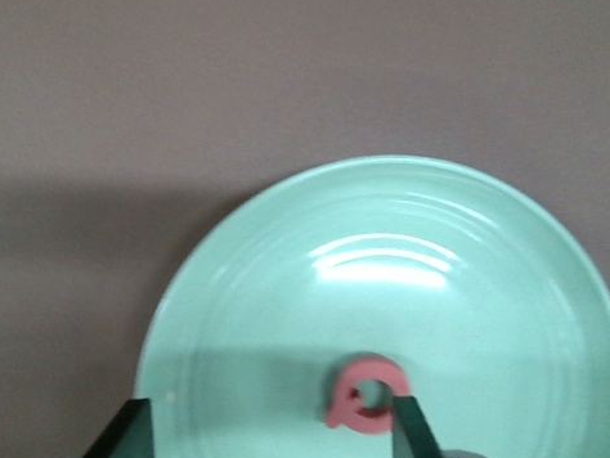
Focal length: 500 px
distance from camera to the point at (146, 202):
0.21 m
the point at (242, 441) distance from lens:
0.20 m
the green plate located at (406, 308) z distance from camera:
0.21 m
